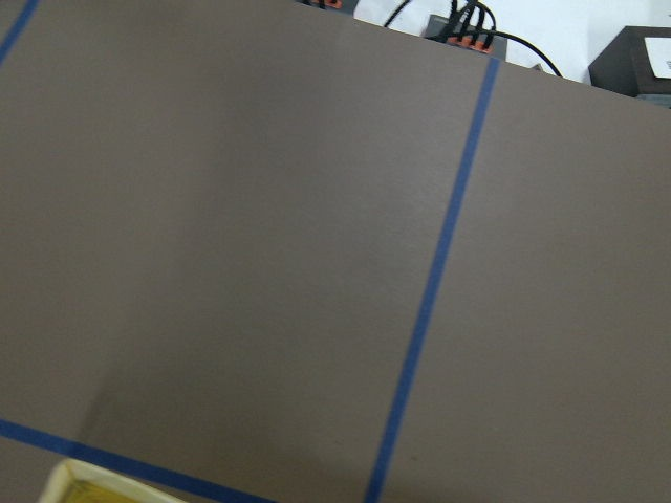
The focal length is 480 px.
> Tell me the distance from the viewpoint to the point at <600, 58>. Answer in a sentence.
Its depth is about 73.6 centimeters.
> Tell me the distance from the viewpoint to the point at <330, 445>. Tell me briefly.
Roughly 33.5 centimeters from the viewpoint.
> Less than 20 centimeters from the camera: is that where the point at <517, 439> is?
no
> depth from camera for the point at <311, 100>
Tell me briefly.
Approximately 41.6 centimeters.
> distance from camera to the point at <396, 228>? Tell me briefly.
Somewhere near 38.5 centimeters.
